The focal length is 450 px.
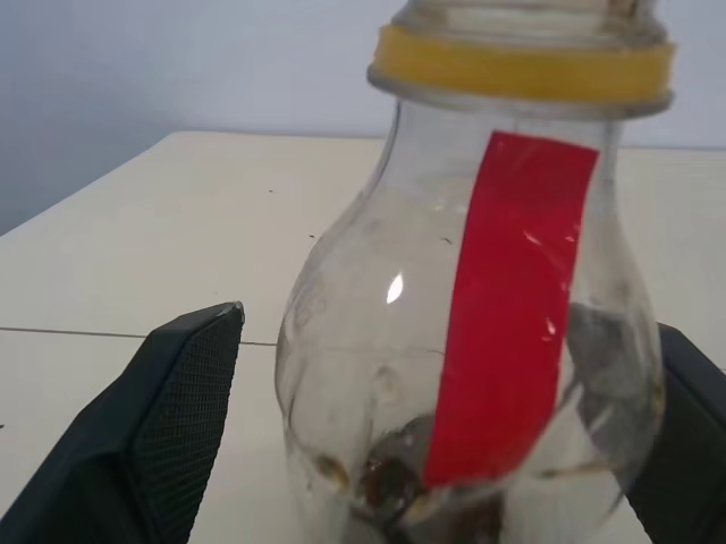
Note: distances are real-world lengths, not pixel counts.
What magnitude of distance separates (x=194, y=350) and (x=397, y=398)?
0.113 ft

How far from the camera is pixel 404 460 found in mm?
64

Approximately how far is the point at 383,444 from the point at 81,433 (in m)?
0.041

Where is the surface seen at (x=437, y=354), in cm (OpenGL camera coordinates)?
(1.2, -1.3, -7.3)

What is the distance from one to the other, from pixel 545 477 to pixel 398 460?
0.065 feet

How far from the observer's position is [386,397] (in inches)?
2.80

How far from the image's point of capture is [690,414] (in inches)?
2.54

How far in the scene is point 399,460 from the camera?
0.064m

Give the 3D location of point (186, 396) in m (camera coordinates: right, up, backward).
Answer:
(-0.028, -0.019, -0.071)

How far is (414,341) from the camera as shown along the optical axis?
0.079m

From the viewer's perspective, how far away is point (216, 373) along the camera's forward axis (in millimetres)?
83

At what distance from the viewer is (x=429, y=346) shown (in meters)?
0.076

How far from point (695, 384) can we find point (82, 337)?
9.64 inches

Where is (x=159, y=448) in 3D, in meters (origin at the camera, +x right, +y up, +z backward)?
(-0.028, -0.024, -0.062)

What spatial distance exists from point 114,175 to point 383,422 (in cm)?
46.8

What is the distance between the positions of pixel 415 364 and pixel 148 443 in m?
0.041

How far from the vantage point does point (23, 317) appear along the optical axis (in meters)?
0.235

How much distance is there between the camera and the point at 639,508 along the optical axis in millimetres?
71
